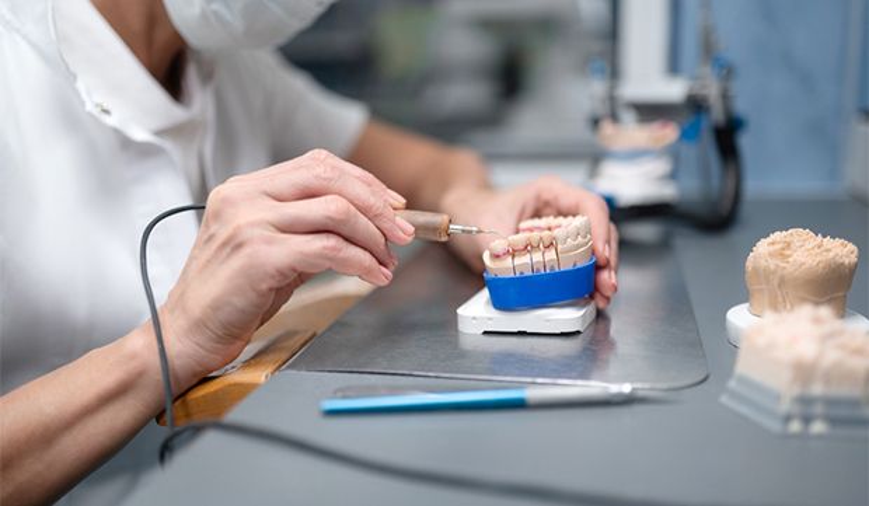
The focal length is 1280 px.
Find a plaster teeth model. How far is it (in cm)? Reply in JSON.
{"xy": [541, 247], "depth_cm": 66.7}
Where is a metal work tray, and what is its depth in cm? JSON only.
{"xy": [586, 356], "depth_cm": 62.6}
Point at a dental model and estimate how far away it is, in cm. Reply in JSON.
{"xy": [799, 272], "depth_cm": 60.0}
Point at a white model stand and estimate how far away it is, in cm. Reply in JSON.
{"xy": [526, 318], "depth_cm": 66.1}
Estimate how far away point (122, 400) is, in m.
0.65
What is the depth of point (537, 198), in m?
0.81
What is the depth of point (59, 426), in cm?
64.1
